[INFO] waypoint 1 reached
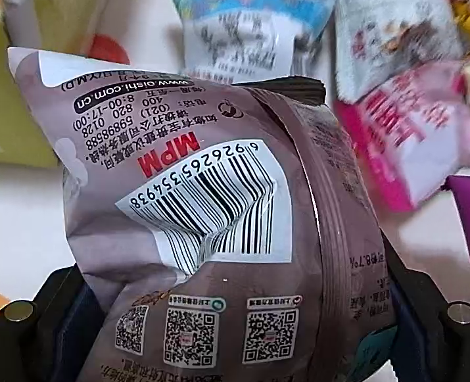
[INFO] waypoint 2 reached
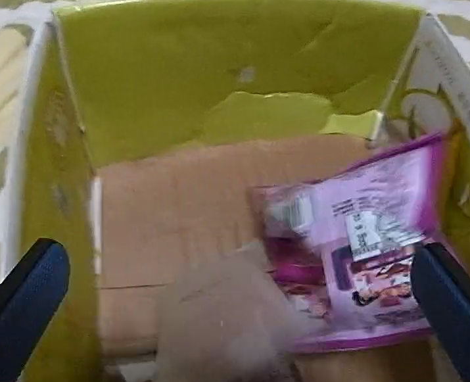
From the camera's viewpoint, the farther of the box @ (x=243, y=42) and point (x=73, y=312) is the box @ (x=243, y=42).
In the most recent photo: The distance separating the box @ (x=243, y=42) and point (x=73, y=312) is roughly 18.9 centimetres.
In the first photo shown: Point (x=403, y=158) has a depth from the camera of 21.0 centimetres.
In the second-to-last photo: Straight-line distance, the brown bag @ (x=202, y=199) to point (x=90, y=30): 21.0 centimetres.
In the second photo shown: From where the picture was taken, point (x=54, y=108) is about 19.5 centimetres away.
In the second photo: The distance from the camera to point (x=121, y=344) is 23.6 centimetres.
